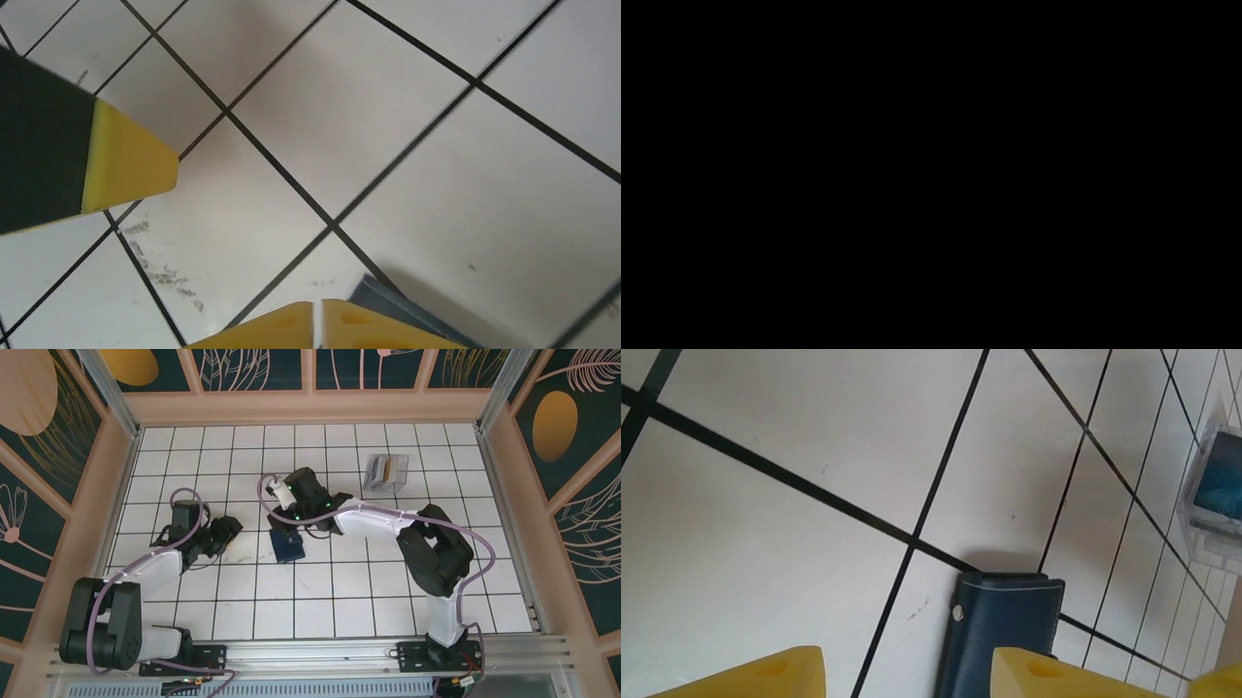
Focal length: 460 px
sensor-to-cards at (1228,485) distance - 0.406 metres
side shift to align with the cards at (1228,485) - 0.289 metres to the right
